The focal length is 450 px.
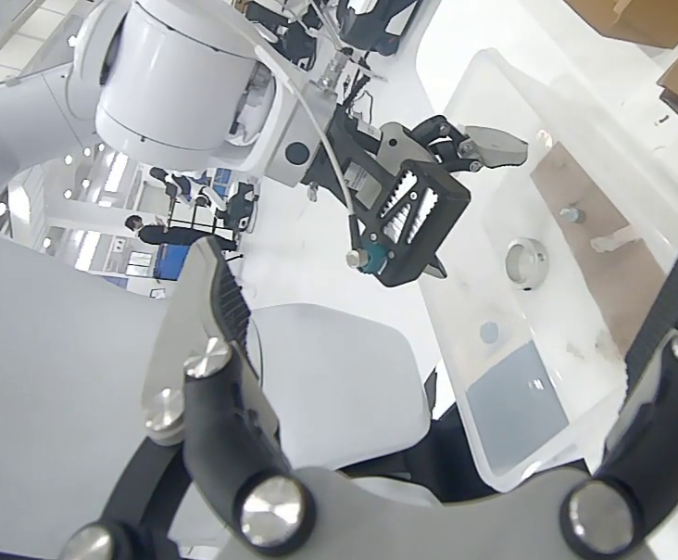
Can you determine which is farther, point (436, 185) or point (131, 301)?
point (131, 301)

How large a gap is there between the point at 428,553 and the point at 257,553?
0.021 m

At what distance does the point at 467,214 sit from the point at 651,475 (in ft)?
1.510

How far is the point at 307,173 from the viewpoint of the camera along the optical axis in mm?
296

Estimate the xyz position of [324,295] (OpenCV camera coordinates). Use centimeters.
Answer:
(-6.0, 9.7, 295.0)

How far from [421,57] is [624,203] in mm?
462

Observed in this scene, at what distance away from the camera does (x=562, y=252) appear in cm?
36.2

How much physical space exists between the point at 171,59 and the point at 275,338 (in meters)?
0.292

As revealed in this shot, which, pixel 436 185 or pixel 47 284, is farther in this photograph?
pixel 47 284

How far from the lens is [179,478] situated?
3.77 inches

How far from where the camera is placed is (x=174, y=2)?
9.55 inches

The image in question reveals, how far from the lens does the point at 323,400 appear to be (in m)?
0.459

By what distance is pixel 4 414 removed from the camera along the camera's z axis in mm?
343

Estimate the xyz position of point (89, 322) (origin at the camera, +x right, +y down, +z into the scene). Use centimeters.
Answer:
(-20.6, 3.4, 41.4)

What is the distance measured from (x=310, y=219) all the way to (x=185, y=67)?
3.195 meters

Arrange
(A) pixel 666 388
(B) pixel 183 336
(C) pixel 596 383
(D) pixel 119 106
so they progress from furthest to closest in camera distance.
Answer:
(C) pixel 596 383
(D) pixel 119 106
(B) pixel 183 336
(A) pixel 666 388

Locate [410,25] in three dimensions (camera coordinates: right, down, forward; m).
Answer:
(0.436, -1.551, 2.494)

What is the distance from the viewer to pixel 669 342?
0.069 m

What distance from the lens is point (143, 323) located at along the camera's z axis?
0.444 metres

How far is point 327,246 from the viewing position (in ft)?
9.935

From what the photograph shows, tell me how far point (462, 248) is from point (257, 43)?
0.967ft

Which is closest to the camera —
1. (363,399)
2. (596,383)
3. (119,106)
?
(119,106)
